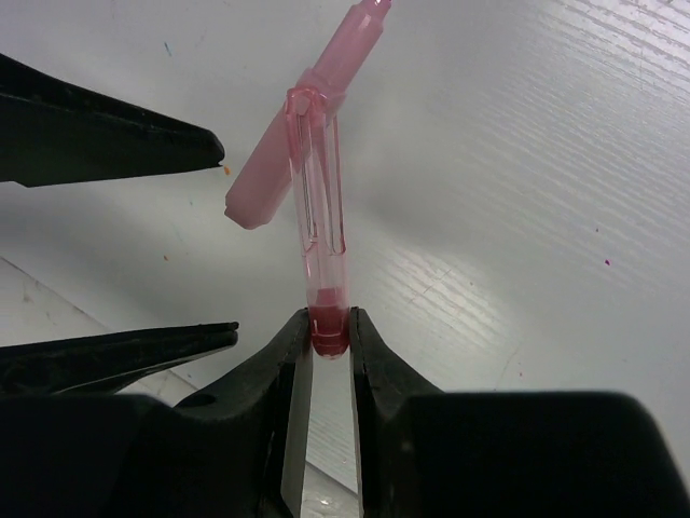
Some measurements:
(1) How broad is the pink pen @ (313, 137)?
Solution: 0.013 meters.
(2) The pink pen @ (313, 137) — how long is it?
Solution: 0.080 meters.
